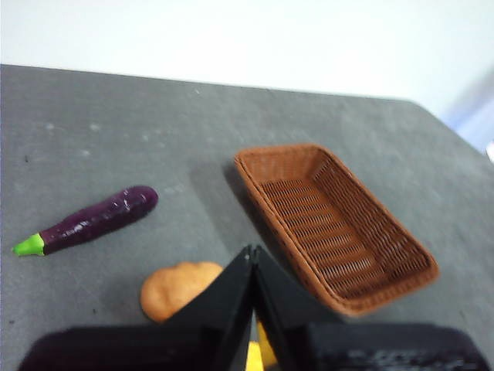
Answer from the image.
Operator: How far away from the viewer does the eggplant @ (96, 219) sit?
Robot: 41.3 centimeters from the camera.
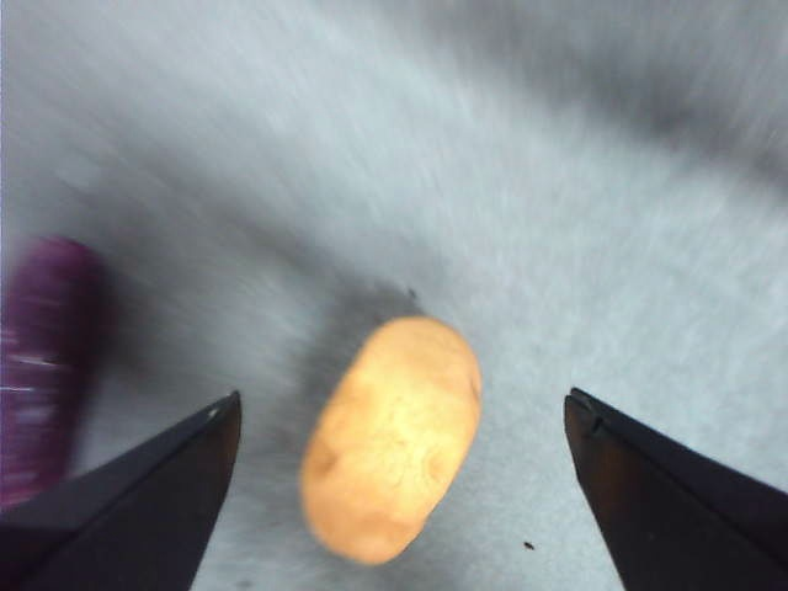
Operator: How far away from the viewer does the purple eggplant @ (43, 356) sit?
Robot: 22.6 centimeters from the camera.
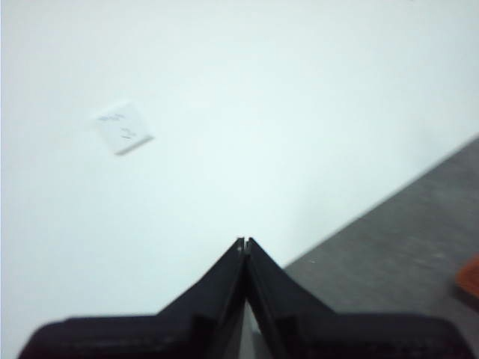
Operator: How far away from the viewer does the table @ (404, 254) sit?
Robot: 75.4 centimeters from the camera.
